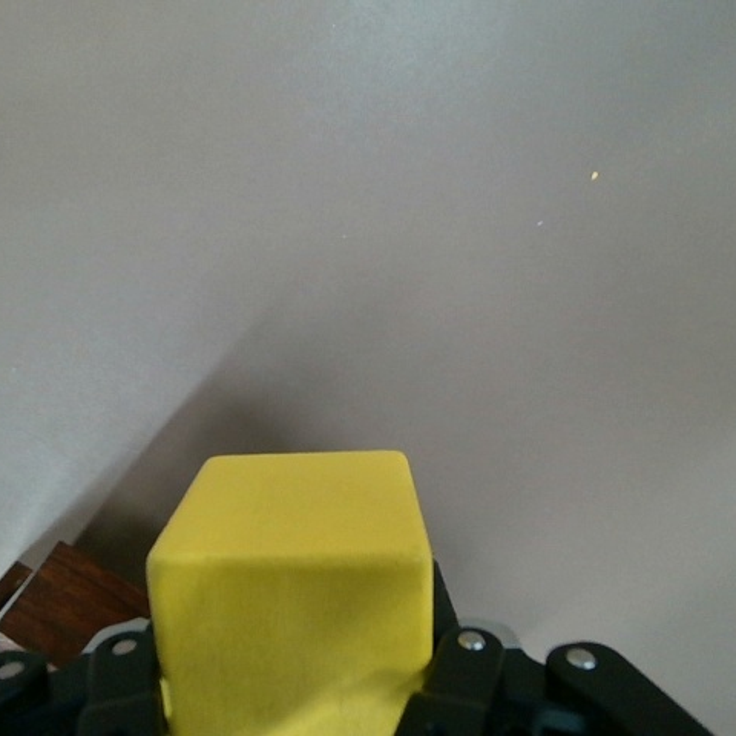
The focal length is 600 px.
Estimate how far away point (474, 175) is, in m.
0.388
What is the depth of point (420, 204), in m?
0.393
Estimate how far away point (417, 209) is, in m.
0.394
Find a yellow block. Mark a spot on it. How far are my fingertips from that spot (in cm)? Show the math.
Where the fingertips would meet: at (312, 586), depth ≈ 16.4 cm
Yellow block: at (292, 563), depth ≈ 10.1 cm
Forward = object depth − fingertip depth = 10.1 − 16.4 = -6.3 cm
Right of the fingertips ≈ 0.1 cm
Down from the fingertips ≈ -2.7 cm
Distance = √(forward² + right² + down²) = √((-6.3)² + 0.1² + (-2.7)²) = 6.9 cm
